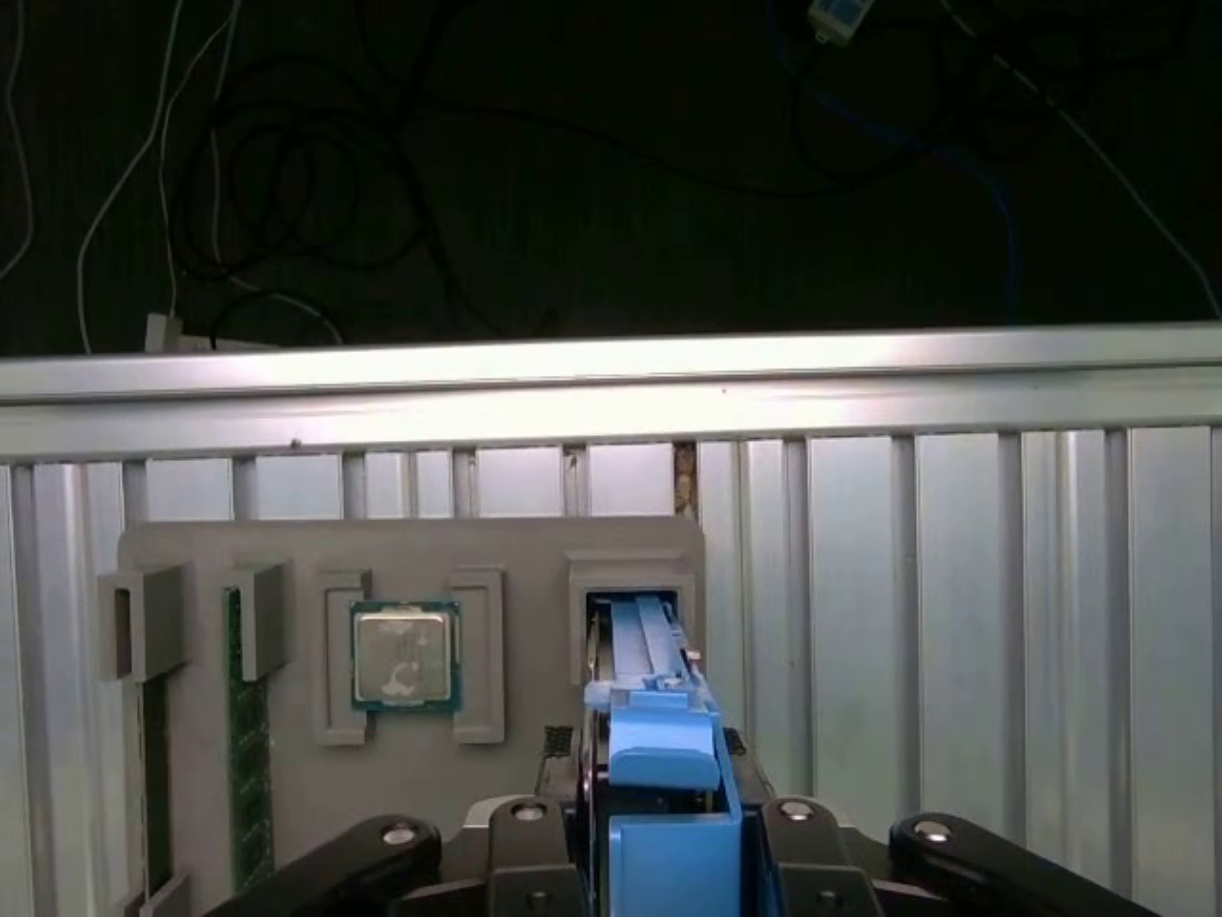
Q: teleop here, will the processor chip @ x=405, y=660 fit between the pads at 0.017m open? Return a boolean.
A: false
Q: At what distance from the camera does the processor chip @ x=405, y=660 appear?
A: 9.9in
